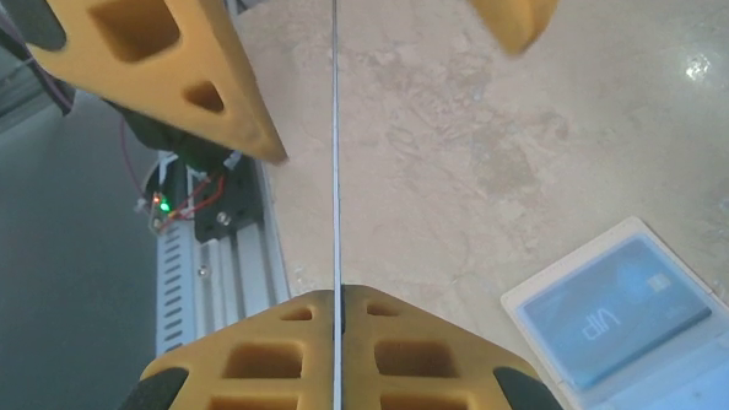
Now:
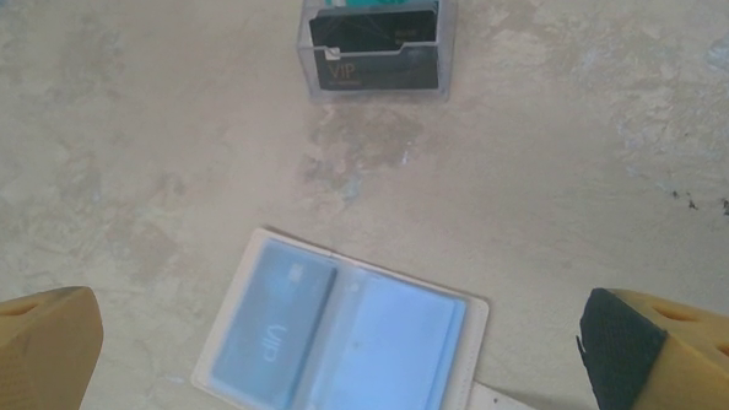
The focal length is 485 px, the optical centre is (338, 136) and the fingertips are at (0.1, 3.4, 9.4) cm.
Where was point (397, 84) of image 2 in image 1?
out of view
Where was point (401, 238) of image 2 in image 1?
out of view
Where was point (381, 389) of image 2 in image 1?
out of view
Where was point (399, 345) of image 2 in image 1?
out of view
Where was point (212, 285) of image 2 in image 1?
[556, 235]
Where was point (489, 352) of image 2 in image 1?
out of view
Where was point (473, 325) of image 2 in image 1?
out of view
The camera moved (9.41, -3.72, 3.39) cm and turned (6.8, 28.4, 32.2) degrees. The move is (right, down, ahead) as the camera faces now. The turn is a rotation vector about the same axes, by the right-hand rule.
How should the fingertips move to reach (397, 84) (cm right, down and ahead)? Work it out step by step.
Match in image 1: out of view, so can't triangulate
Depth ≈ 33.7 cm
Right of the camera = (x - centre x) × depth / focal length = (397 - 338) × 33.7 / 485 = 4.1 cm
Down from the camera = (y - centre y) × depth / focal length = (84 - 136) × 33.7 / 485 = -3.6 cm
From the fingertips = (right, down, depth) - fingertips = (4.1, -3.6, 33.7) - (0.1, 3.4, 9.4) = (4.0, -7.0, 24.3) cm
If I closed now, would that point be between the fingertips? no
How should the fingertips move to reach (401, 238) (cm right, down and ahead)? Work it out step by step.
Match in image 1: out of view, so can't triangulate
Depth ≈ 30.8 cm
Right of the camera = (x - centre x) × depth / focal length = (401 - 338) × 30.8 / 485 = 4.0 cm
Down from the camera = (y - centre y) × depth / focal length = (238 - 136) × 30.8 / 485 = 6.5 cm
From the fingertips = (right, down, depth) - fingertips = (4.0, 6.5, 30.8) - (0.1, 3.4, 9.4) = (3.9, 3.1, 21.4) cm
If I closed now, would that point be between the fingertips? no
